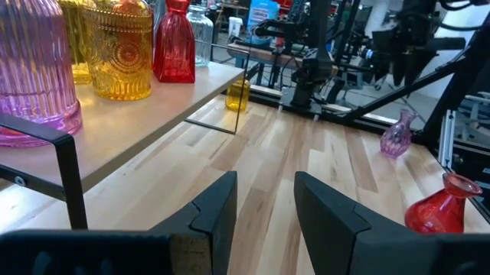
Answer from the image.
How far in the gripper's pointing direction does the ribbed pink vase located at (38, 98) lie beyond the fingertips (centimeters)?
7.0 cm
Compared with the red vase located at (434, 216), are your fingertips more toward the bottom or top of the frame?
Top
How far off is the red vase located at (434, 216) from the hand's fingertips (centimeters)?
35.2 cm
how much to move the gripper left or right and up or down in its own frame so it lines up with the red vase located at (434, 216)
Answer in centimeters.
Right: 25.0 cm and down: 16.1 cm
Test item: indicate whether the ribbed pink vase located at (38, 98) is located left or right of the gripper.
Left
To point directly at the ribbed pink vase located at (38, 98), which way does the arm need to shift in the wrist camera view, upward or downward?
Up
